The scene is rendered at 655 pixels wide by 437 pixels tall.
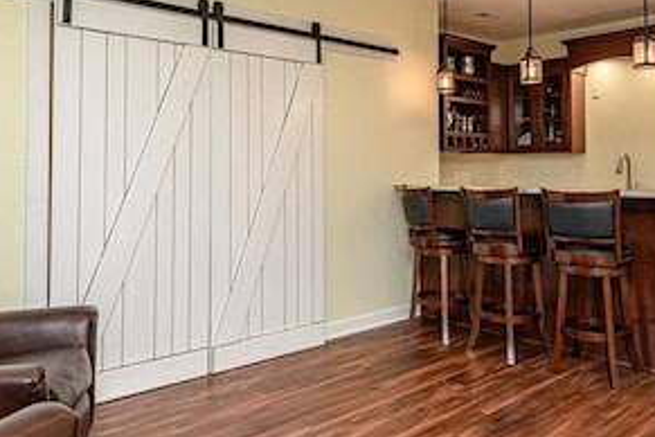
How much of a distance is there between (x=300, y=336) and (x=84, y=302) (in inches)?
57.1

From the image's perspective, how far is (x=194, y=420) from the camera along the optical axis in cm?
303

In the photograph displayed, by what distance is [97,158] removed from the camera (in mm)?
3294

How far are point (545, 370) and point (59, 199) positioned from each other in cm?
282

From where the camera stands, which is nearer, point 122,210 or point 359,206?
point 122,210

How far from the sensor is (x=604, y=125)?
5912 millimetres

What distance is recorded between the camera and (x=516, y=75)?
6397mm

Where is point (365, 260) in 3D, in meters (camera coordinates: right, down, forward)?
(0.30, 0.30, 4.64)

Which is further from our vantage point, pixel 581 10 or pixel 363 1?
pixel 581 10

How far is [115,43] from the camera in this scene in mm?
3317

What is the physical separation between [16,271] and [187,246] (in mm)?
902

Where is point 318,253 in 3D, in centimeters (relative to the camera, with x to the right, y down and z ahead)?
(-5, 23, 431)

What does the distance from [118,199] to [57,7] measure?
3.28ft

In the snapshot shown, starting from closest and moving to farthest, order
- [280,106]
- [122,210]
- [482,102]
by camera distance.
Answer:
[122,210], [280,106], [482,102]

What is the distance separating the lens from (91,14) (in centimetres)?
322

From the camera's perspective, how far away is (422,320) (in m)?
4.86

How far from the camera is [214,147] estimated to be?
3.73m

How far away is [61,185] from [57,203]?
93mm

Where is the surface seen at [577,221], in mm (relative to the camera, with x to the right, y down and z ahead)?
(1411, 14, 3439)

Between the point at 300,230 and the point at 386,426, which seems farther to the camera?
the point at 300,230

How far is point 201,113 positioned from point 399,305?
7.27 ft

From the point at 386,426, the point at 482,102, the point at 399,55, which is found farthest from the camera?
the point at 482,102

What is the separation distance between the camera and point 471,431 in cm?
280
